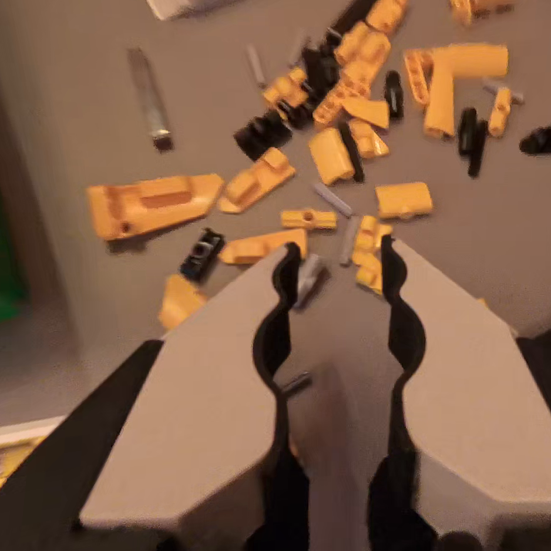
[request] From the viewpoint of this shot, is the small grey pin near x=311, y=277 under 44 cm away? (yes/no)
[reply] yes
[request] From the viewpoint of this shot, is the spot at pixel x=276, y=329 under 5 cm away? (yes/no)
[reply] no
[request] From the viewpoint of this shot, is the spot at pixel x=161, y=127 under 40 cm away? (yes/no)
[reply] yes
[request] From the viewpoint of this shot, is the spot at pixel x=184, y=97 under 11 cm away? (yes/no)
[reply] no
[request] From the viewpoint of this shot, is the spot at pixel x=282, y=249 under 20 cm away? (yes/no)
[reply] yes
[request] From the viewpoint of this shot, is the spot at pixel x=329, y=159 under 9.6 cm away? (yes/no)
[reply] no
